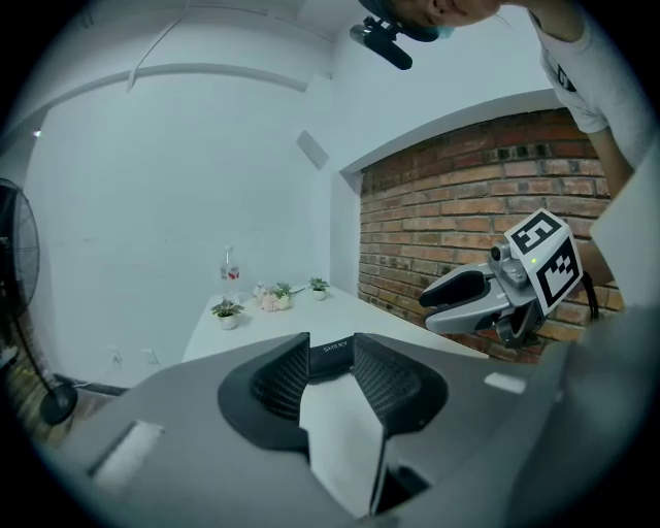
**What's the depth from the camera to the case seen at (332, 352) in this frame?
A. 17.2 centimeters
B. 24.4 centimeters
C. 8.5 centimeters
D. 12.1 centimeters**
B.

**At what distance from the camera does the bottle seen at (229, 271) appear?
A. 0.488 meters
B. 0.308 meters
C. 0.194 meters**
A.

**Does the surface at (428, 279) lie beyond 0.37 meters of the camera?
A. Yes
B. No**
A.

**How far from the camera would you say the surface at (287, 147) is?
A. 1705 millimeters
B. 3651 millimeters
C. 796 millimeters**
C.

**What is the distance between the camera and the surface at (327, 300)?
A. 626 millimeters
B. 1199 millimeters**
A.

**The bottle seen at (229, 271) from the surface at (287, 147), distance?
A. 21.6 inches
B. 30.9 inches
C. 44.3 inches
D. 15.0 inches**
B.

